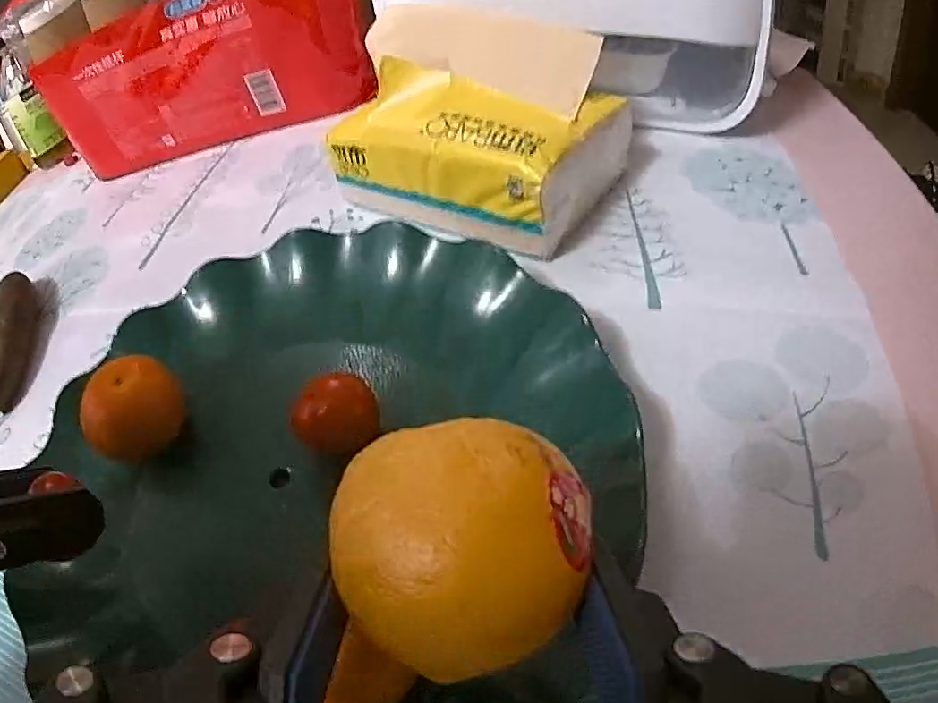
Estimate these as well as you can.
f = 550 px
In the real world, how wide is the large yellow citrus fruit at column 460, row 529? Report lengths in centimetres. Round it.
5 centimetres
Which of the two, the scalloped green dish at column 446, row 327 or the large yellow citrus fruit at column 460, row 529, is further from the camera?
the scalloped green dish
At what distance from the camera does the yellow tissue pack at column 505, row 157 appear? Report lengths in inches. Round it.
8 inches
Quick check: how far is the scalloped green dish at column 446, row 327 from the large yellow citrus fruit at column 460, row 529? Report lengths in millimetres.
135 millimetres
